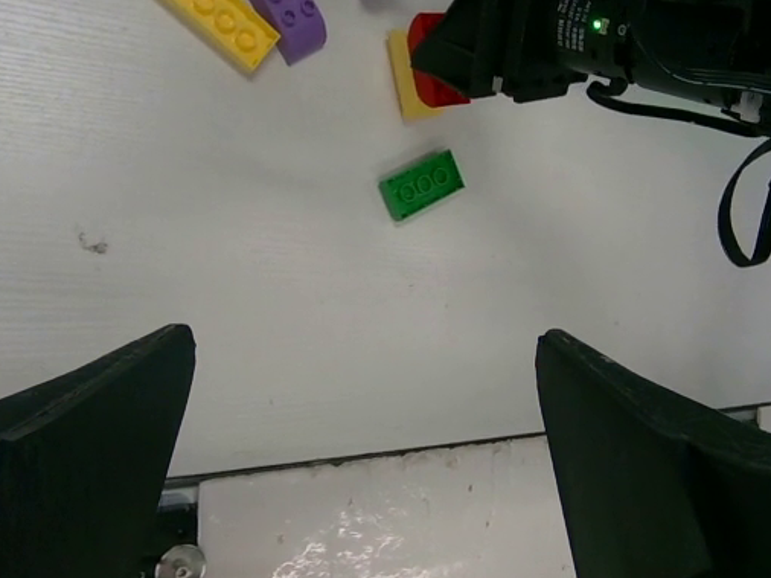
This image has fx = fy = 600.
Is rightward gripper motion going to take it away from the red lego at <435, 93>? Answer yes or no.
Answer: no
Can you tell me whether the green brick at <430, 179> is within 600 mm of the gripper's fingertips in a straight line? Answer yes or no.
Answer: yes
